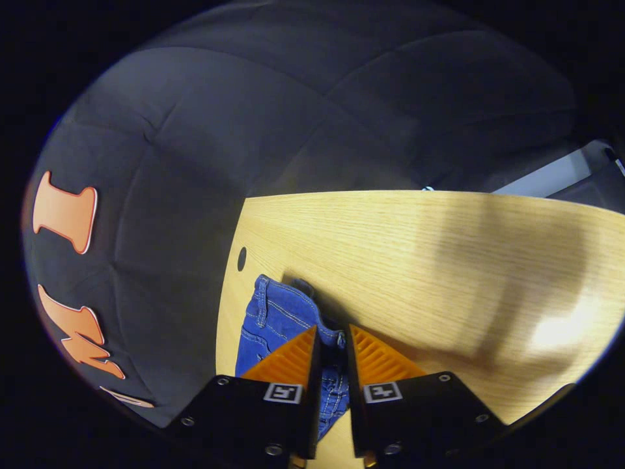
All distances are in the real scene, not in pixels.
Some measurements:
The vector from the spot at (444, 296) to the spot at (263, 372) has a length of 11.1 centimetres.
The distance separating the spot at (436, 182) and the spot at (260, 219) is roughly 61.2 centimetres.
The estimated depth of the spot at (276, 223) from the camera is 32.9 centimetres.
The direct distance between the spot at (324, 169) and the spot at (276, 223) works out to 37.2 centimetres.
